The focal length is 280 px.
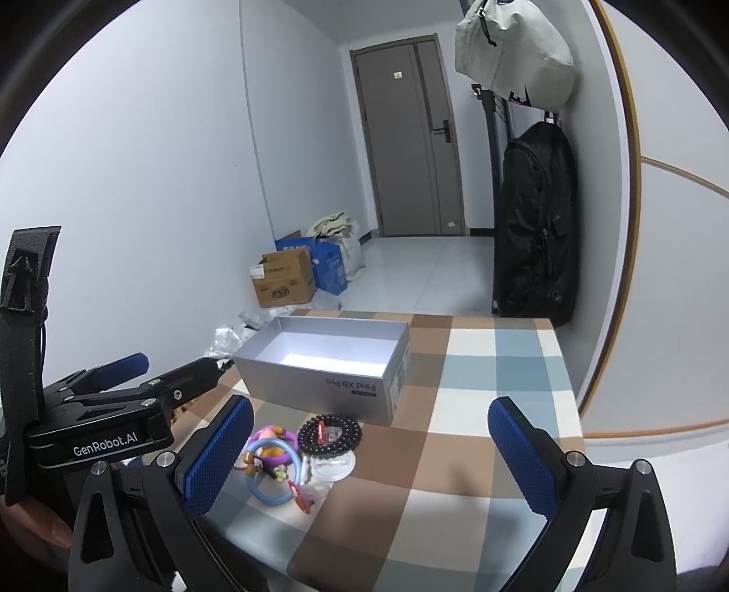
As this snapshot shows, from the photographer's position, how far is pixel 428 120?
1976 mm

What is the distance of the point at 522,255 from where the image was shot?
471 millimetres

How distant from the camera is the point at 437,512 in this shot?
6.60 inches

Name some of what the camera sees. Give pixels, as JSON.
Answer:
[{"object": "box", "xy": [328, 364]}]

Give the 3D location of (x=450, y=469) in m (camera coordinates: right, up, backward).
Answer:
(0.064, -0.125, -0.200)

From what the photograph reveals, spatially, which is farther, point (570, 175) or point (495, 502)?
point (570, 175)

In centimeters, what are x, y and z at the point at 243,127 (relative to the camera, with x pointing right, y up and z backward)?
(-64.9, 95.0, -106.9)

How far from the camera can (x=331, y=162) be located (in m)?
1.908

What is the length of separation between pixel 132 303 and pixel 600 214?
1.287 meters

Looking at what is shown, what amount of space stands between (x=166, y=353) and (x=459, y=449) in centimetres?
109.5

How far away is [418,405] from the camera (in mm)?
274

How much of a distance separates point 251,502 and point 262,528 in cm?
3.0

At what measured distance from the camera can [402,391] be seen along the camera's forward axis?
28.9 cm

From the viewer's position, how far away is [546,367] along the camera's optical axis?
279mm

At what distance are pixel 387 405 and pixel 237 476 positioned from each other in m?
0.160

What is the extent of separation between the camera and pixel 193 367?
0.127 meters

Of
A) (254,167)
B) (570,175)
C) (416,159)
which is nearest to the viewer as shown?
(570,175)

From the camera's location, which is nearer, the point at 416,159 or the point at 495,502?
the point at 495,502
